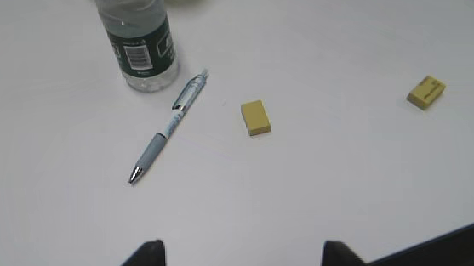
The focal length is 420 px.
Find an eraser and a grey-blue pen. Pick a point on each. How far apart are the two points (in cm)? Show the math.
Eraser: at (254, 114), depth ≈ 40.6 cm
Grey-blue pen: at (195, 85), depth ≈ 43.6 cm
Difference across the image ≈ 6.8 cm
Depth difference = 43.6 − 40.6 = 3.0 cm
Straight-line distance = √(difference across the image² + depth difference²) = √(6.8² + 3.0²) = 7.4 cm
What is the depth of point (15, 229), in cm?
36.6
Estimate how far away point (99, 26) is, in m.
0.491
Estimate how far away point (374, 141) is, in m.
0.397
